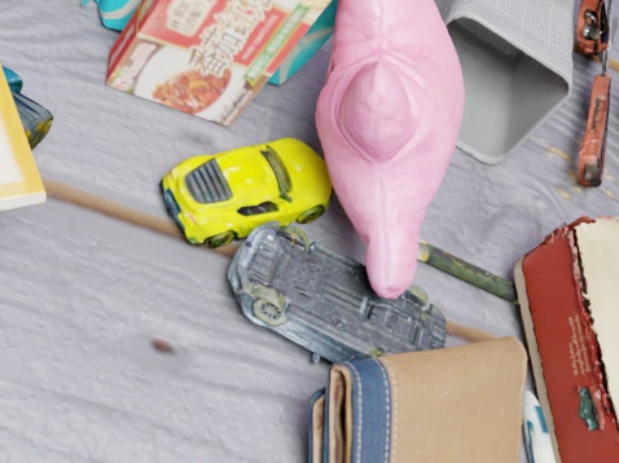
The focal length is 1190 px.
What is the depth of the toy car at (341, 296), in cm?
60.5
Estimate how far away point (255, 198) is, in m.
0.614
